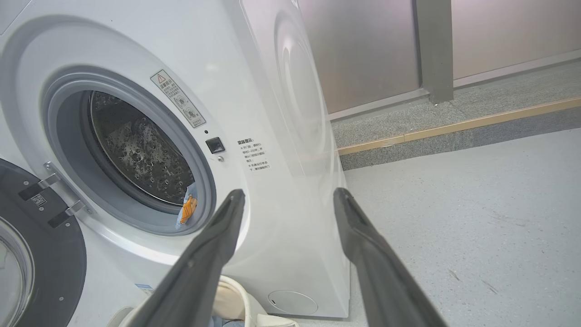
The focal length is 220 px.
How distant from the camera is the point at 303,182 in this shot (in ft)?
1.194

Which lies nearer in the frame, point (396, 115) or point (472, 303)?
point (472, 303)

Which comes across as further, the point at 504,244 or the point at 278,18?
the point at 504,244

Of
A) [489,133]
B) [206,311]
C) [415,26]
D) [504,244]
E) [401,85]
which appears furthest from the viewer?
[401,85]

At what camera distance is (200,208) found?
0.422 m

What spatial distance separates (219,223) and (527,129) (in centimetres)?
116.7

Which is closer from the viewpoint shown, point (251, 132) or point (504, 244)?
point (251, 132)

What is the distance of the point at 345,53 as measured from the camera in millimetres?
1124

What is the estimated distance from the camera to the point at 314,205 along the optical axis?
1.302 feet

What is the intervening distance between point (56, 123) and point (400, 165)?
105.4 cm

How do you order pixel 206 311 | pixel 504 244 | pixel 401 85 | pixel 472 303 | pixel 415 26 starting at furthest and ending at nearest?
pixel 401 85
pixel 415 26
pixel 504 244
pixel 472 303
pixel 206 311

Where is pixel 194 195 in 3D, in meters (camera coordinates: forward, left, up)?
(0.432, 0.181, -0.062)

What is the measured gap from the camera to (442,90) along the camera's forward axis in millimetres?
1010

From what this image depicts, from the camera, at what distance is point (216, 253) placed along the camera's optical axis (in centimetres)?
7.7

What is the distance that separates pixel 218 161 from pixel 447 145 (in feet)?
3.056

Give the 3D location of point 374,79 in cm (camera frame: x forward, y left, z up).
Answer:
(116.5, -44.7, 43.5)

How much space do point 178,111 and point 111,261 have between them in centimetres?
55.4

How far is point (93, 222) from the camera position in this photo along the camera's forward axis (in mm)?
523

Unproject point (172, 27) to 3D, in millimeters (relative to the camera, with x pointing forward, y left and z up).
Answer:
(244, 128, 150)

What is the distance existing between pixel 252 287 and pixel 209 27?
0.491m

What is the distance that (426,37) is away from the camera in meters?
0.963

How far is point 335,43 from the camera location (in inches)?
43.68

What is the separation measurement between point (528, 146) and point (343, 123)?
74.4 centimetres
